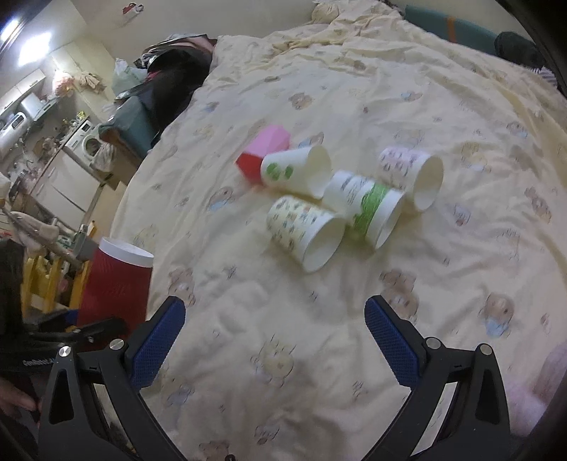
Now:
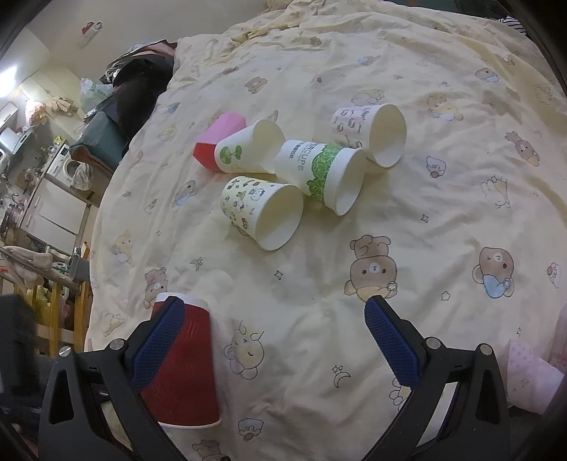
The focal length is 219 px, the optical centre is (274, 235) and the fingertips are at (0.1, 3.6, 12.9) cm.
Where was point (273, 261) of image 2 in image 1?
[310, 281]
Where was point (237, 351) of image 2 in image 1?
[266, 362]
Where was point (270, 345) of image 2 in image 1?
[300, 359]
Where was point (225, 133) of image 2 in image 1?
[272, 147]
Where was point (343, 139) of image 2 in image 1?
[387, 178]
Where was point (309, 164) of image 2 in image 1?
[358, 200]
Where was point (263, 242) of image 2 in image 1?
[305, 264]
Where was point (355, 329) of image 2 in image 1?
[377, 352]
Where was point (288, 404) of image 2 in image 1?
[307, 414]
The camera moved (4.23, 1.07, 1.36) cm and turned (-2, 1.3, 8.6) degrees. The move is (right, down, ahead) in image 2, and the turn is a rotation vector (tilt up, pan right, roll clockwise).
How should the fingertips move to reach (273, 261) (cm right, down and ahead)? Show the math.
Match in image 1: (310, 281)
Lens distortion: small
Without the rotation = (310, 281) rotated by (2, -1.3, -8.6) degrees = (311, 267)
Shift in x = 311 - 273 = 38 px
Pixels from centre = 311 - 274 = 37 px
Depth = (focal length * move right - pixels from centre * move ahead) / shift = (219 * 4.23 - 37 * 1.36) / 38 = (926.37 - 50.32) / 38 = 876.05 / 38 = 23.1 cm
Right of the camera = (x - centre x) * depth / focal length = (273 - 274) * 23.1 / 219 = -0.1 cm
Down from the camera = (y - centre y) * depth / focal length = (261 - 235) * 23.1 / 219 = 2.7 cm
Offset = (right, down, depth) - fingertips = (-0.1, 2.7, 23.1) - (0.1, 3.6, 12.9) = (-0.2, -0.9, 10.2) cm
Between the fingers? no
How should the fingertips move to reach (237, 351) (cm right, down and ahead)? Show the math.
Match in image 1: (266, 362)
Lens distortion: too large to triangulate
Depth by eye ~ 19.0 cm
Right of the camera ~ -3.6 cm
Down from the camera ~ 11.3 cm
Offset = (right, down, depth) - fingertips = (-3.6, 11.3, 19.0) - (0.1, 3.6, 12.9) = (-3.7, 7.7, 6.1) cm
Between the fingers? no
